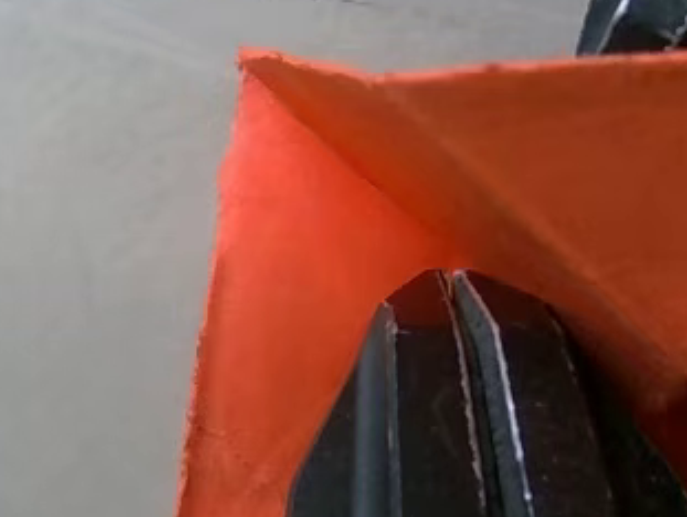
Point (111, 438) is at a depth of 3.9 inches.
By my estimate, point (630, 268) is 2.7 inches from the camera.
Between point (418, 12) and point (250, 239), the more distant from the lens is point (418, 12).
Point (60, 180) sits 4.5 inches from the camera.
In this image, the depth of point (228, 484) is roughly 3.6 inches.
The camera is separated from point (606, 162) by 2.8 inches.
